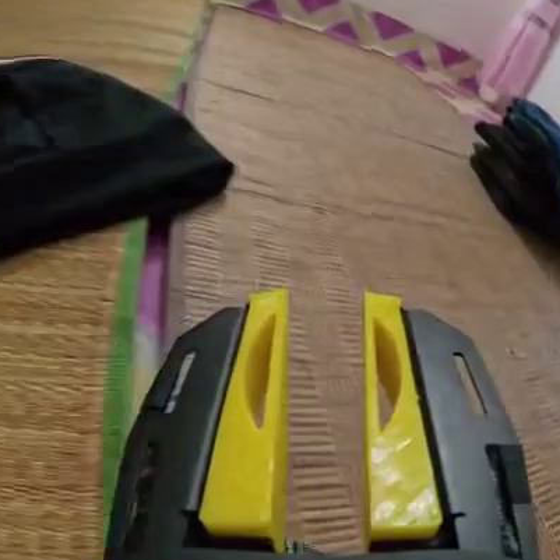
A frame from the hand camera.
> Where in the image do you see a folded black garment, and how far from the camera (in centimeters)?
4,145, 30 cm
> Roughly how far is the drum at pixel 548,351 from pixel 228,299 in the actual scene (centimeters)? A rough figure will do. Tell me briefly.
I can't spot any drum.
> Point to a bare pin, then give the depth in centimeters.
This photo doesn't show any bare pin.
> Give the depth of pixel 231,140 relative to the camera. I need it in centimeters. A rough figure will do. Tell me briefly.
The range from the camera to pixel 231,140 is 55 cm.
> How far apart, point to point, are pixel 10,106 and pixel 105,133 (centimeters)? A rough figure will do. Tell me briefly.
In the real scene, pixel 10,106 and pixel 105,133 are separated by 13 cm, point to point.
